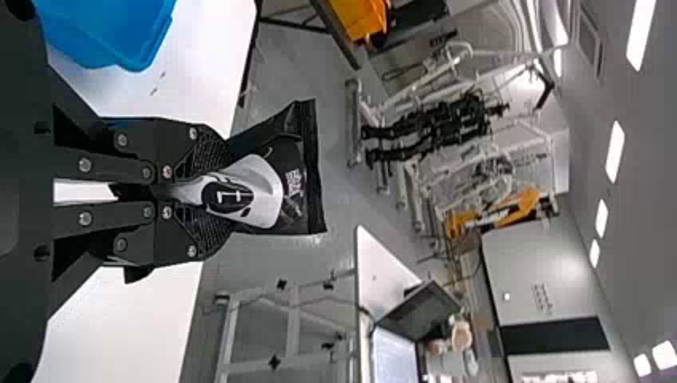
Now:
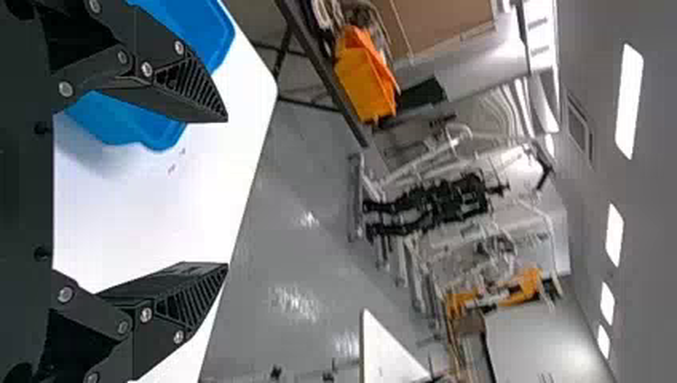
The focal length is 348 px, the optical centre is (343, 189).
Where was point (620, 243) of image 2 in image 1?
[619, 159]
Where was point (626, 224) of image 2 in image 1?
[627, 140]
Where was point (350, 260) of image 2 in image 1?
[350, 186]
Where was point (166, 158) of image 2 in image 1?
[147, 81]
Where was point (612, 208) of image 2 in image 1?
[616, 125]
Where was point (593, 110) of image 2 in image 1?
[605, 21]
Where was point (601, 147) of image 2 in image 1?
[610, 60]
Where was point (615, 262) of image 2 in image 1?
[612, 178]
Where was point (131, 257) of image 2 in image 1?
hidden
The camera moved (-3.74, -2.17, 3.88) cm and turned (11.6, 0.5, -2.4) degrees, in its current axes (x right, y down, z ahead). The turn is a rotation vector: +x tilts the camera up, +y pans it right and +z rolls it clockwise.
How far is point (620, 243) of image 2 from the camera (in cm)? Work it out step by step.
Match in image 1: (619, 159)
Lens distortion: small
With the camera's turn undone = (619, 159) rotated by (-11.6, -0.5, 2.4) degrees = (615, 241)
Parallax in x = 615 - 620 = -5 px, too small to triangulate
Estimated depth ~ 465.3 cm
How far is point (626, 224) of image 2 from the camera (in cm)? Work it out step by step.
Match in image 1: (627, 140)
Lens distortion: small
With the camera's turn undone = (627, 140) rotated by (-11.6, -0.5, 2.4) degrees = (621, 223)
Parallax in x = 621 - 626 = -5 px, too small to triangulate
Estimated depth ~ 431.1 cm
